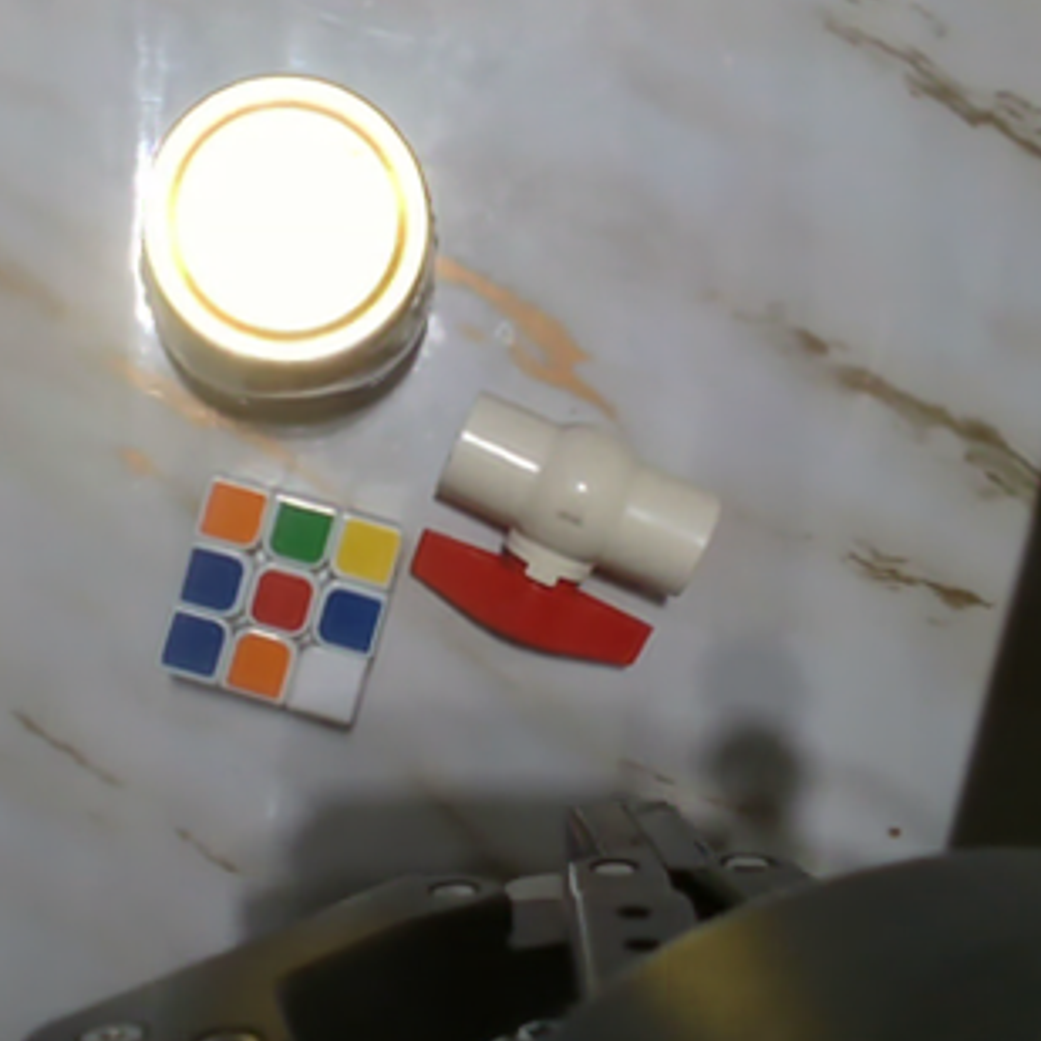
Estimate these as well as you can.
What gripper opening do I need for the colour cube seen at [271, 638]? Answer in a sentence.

From the image, the width of the colour cube seen at [271, 638] is estimated at 53 mm.

